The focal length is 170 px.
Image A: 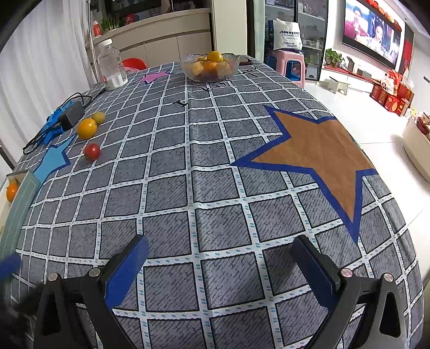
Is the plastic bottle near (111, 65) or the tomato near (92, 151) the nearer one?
the tomato
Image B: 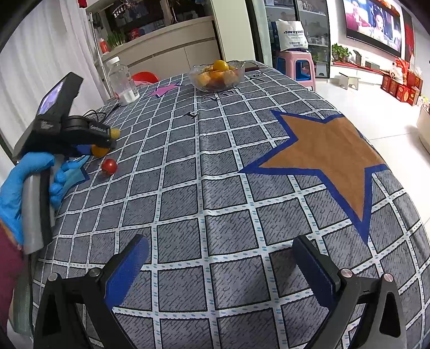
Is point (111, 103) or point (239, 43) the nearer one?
point (111, 103)
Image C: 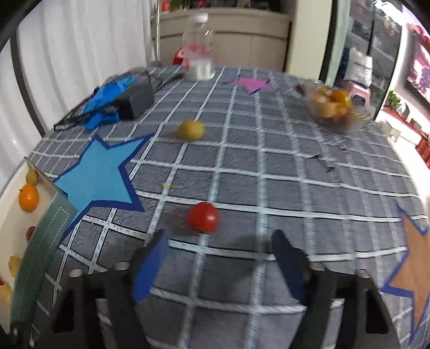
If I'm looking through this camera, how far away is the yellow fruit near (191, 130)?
approximately 18.5 cm
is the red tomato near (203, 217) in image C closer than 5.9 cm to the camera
no
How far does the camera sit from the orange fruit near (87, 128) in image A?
approximately 21.2 cm
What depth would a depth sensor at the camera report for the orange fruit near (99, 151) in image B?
approximately 24.9 cm
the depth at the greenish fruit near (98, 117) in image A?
approximately 24.1 cm
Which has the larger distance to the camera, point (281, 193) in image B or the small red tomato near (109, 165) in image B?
the small red tomato near (109, 165) in image B
